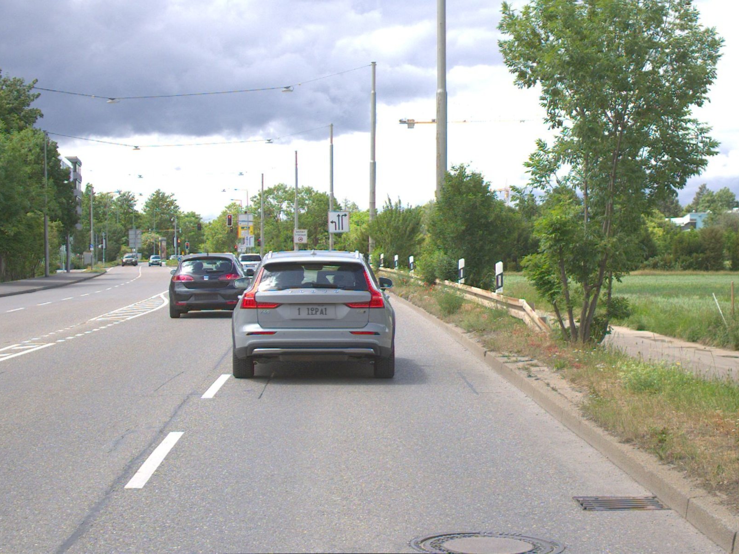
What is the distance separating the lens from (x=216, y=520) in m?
9.02

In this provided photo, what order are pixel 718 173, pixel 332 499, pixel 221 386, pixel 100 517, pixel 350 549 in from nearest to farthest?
1. pixel 350 549
2. pixel 100 517
3. pixel 332 499
4. pixel 221 386
5. pixel 718 173

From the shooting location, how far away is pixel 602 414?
42.4 ft

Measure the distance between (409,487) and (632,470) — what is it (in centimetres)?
171

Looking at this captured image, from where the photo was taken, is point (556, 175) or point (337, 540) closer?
point (337, 540)

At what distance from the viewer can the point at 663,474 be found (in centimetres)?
1002

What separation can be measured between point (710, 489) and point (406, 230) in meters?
58.4

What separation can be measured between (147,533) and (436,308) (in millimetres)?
27606

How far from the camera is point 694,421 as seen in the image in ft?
39.2

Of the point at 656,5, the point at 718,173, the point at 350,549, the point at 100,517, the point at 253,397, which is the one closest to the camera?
the point at 350,549

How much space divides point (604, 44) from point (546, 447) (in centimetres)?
732

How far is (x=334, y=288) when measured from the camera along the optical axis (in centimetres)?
1852

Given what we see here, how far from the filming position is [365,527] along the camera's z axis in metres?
8.83

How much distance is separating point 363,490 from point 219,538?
74.5 inches

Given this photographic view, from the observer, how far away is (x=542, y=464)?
11.5m

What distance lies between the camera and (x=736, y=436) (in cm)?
1093

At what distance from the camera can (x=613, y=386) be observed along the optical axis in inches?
597

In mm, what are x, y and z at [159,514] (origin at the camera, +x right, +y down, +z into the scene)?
(-1215, 1367, 9154)

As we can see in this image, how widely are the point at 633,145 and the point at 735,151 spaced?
2.30 meters

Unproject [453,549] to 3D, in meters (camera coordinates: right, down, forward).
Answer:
(0.44, 1.41, 8.26)

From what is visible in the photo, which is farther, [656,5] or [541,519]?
[656,5]

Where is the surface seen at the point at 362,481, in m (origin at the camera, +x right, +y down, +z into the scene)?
(-0.05, 1.36, 10.58)

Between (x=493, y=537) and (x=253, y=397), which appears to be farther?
(x=253, y=397)
